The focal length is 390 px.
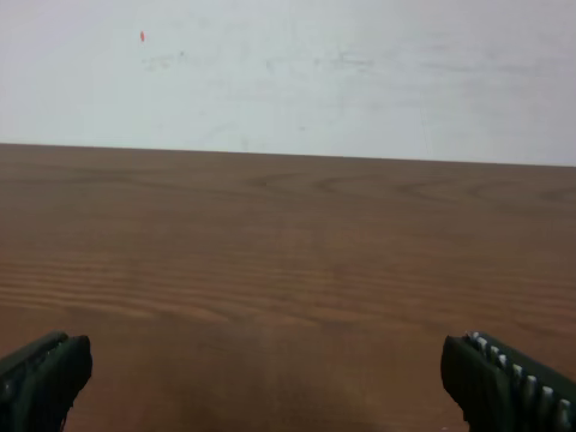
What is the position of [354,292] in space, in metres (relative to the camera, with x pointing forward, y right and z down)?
(0.364, 0.061, 0.070)

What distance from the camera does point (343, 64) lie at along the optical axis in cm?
55.7

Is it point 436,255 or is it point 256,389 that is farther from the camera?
point 436,255

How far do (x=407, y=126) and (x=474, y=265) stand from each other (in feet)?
0.896

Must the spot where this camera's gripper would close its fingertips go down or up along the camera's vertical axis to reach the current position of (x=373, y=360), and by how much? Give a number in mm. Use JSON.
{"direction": "down", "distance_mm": 76}

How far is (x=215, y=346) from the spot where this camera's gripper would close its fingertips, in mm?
224

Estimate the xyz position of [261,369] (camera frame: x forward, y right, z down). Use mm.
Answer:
(288, -20, 113)

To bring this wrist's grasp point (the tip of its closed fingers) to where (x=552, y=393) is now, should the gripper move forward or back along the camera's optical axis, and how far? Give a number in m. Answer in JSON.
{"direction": "back", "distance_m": 0.028}

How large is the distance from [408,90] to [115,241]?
1.477 feet

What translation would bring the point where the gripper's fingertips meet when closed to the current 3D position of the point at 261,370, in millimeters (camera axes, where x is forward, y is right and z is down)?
(192, -15, 80)

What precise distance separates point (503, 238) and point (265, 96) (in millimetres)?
367

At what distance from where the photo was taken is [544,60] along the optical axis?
557 mm

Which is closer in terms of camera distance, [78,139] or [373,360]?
[373,360]

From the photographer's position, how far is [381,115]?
1.956 ft

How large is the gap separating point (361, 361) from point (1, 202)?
462 mm

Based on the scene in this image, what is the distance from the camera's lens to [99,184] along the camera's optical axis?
1.691ft

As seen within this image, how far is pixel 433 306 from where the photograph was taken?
1.159 ft

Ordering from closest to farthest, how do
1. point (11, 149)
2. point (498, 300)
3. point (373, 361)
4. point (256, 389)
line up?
point (256, 389) < point (373, 361) < point (498, 300) < point (11, 149)

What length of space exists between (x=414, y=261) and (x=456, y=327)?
89 millimetres

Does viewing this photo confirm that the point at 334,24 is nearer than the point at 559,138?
Yes

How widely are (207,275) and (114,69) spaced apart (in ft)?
1.225

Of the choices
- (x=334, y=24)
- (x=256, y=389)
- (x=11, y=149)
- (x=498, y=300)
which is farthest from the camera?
(x=11, y=149)

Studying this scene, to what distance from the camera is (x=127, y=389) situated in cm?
26.6

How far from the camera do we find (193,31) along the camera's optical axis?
532 mm

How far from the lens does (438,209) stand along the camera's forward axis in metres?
0.501

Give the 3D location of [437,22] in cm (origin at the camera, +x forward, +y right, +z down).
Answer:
(53.0, 20.0, -26.0)

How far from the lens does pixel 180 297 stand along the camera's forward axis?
0.346m
